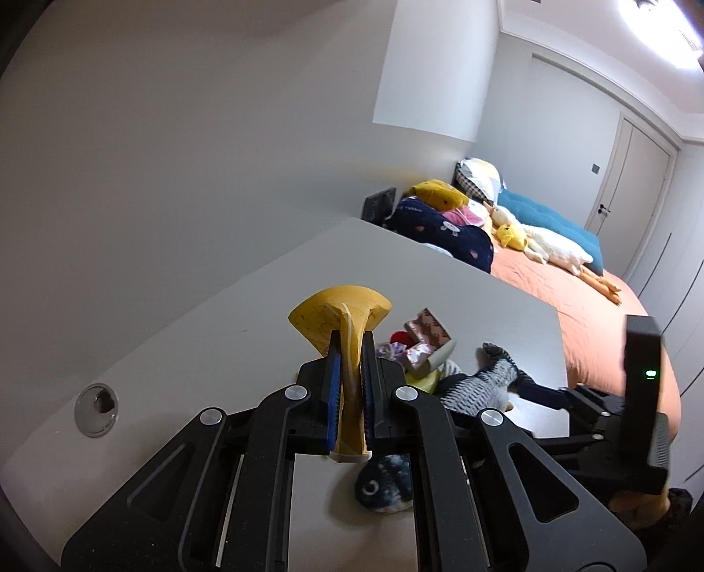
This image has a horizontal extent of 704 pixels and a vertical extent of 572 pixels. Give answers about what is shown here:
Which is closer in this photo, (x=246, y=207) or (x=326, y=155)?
(x=246, y=207)

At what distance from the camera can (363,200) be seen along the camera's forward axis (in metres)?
0.608

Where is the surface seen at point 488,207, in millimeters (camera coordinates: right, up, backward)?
(901, 488, -1630)

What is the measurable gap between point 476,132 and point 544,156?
80.9cm

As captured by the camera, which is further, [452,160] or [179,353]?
[452,160]

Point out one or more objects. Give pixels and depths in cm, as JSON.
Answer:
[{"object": "grey table", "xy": [198, 374], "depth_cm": 23.2}, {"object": "yellow snack bag", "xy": [341, 317], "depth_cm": 11.1}, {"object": "fish plush", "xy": [475, 383], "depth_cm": 23.4}]

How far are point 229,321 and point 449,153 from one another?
142.0 centimetres

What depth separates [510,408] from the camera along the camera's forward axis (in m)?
0.250

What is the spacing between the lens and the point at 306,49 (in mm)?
250

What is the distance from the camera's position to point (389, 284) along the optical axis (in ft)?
1.370

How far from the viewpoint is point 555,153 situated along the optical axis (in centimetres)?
203.7

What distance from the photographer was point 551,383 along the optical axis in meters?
0.289

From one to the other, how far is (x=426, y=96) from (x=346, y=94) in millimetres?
460

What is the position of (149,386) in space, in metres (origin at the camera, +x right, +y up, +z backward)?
(-0.209, -0.108, -0.201)

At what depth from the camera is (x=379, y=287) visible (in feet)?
1.347

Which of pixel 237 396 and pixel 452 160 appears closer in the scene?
pixel 237 396

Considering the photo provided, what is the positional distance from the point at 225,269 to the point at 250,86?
0.230 m

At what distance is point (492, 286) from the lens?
1.543 feet
